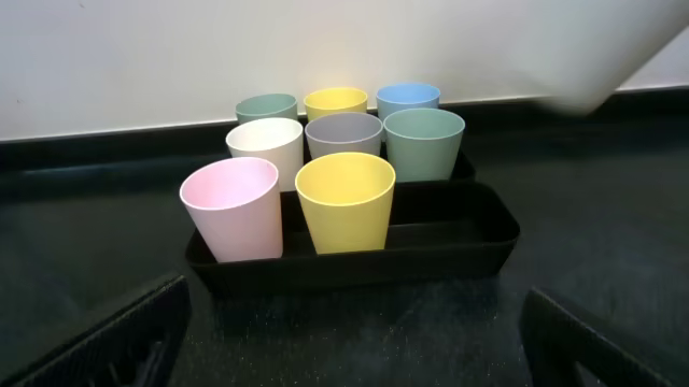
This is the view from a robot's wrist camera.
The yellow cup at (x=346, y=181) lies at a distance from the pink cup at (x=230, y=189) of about 9.3 cm.
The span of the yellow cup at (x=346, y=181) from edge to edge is 6.2 cm.
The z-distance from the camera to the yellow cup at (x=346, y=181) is 28.5 cm.
